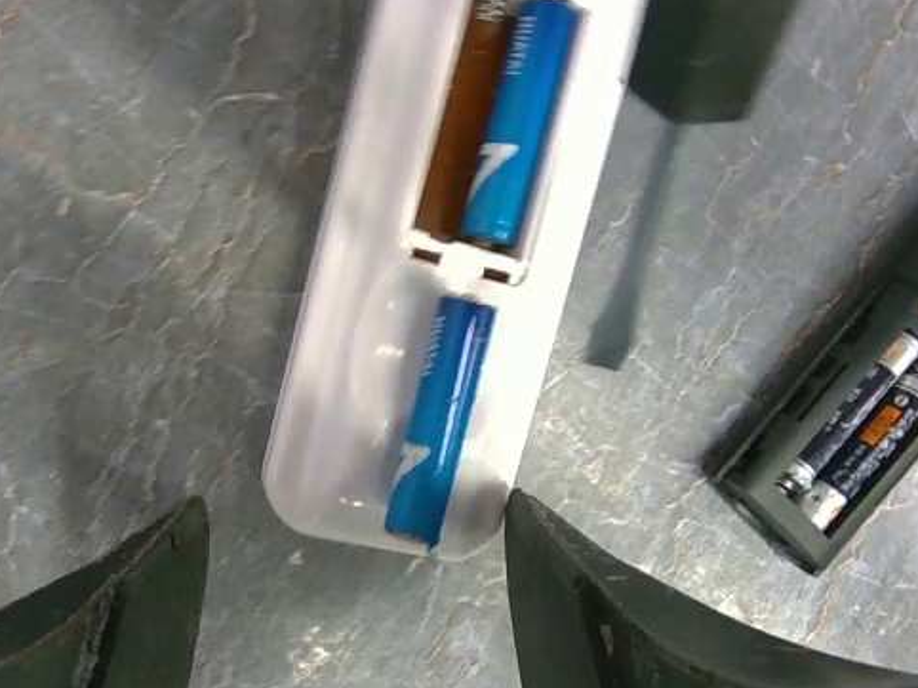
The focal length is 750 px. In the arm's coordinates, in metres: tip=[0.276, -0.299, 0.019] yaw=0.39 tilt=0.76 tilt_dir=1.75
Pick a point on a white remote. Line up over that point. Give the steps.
White remote: pixel (364, 344)
Spot straight below the gripper: (354, 518)
Error right in the picture: about 0.001 m
Error up in the picture: about 0.034 m
Picture right, in the arm's axes = (cos(yaw), sin(yaw)) = (cos(0.39), sin(0.39)) = (0.925, 0.380)
Picture up, in the arm's axes = (-sin(yaw), cos(yaw)) = (-0.380, 0.925)
Move = error right * picture right + error up * picture up = 0.001 * (0.925, 0.380) + 0.034 * (-0.380, 0.925) = (-0.012, 0.032) m
Target = tip + move = (0.276, -0.299) + (-0.012, 0.032) = (0.264, -0.267) m
Length of the move = sqrt((-0.012)^2 + 0.032^2) = 0.034 m
Lined up before the move (within 0.02 m)? 0.034 >= 0.02, so no
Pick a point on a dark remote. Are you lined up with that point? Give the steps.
Dark remote: pixel (793, 486)
Spot straight below the gripper: (354, 518)
Error right in the picture: about 0.102 m
Error up in the picture: about 0.000 m
Picture right, in the arm's axes = (cos(yaw), sin(yaw)) = (cos(0.39), sin(0.39)) = (0.925, 0.380)
Picture up, in the arm's axes = (-sin(yaw), cos(yaw)) = (-0.380, 0.925)
Move = error right * picture right + error up * picture up = 0.102 * (0.925, 0.380) + 0.000 * (-0.380, 0.925) = (0.094, 0.039) m
Target = tip + move = (0.276, -0.299) + (0.094, 0.039) = (0.370, -0.260) m
Length of the move = sqrt(0.094^2 + 0.039^2) = 0.102 m
Lined up (within 0.02 m)? 0.102 >= 0.02, so no
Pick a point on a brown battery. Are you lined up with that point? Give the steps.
Brown battery: pixel (467, 117)
Spot straight below the gripper: (354, 518)
Error right in the picture: about 0.018 m
Error up in the picture: about 0.074 m
Picture right, in the arm's axes = (cos(yaw), sin(yaw)) = (cos(0.39), sin(0.39)) = (0.925, 0.380)
Picture up, in the arm's axes = (-sin(yaw), cos(yaw)) = (-0.380, 0.925)
Move = error right * picture right + error up * picture up = 0.018 * (0.925, 0.380) + 0.074 * (-0.380, 0.925) = (-0.011, 0.075) m
Target = tip + move = (0.276, -0.299) + (-0.011, 0.075) = (0.265, -0.224) m
Length of the move = sqrt((-0.011)^2 + 0.075^2) = 0.076 m
Lined up (within 0.02 m)? 0.076 >= 0.02, so no
